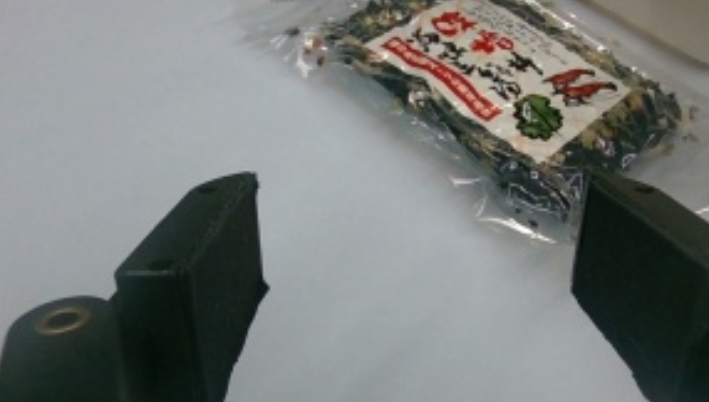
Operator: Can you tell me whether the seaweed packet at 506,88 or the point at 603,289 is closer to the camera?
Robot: point at 603,289
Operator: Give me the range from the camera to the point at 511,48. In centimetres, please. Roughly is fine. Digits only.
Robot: 31
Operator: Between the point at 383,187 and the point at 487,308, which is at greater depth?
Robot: point at 383,187
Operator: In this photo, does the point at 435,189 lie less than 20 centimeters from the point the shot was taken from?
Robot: no
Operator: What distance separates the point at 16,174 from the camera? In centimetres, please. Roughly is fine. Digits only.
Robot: 25
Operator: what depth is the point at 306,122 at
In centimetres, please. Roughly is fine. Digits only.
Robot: 28
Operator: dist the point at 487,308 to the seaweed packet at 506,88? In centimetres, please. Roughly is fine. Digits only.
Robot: 12
